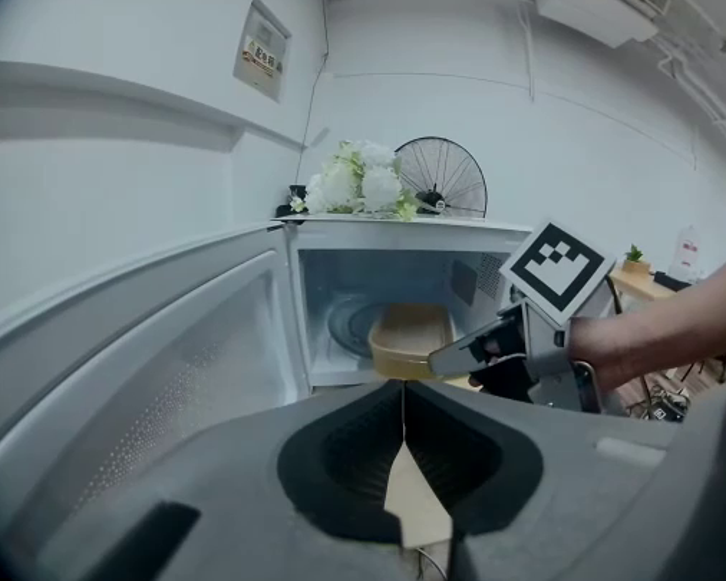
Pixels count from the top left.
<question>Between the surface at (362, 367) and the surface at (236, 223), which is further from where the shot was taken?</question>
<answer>surface at (236, 223)</answer>
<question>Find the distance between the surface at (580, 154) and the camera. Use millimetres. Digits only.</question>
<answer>1083</answer>
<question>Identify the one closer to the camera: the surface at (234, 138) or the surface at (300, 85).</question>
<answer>surface at (234, 138)</answer>
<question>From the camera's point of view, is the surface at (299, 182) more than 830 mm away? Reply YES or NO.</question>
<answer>YES</answer>
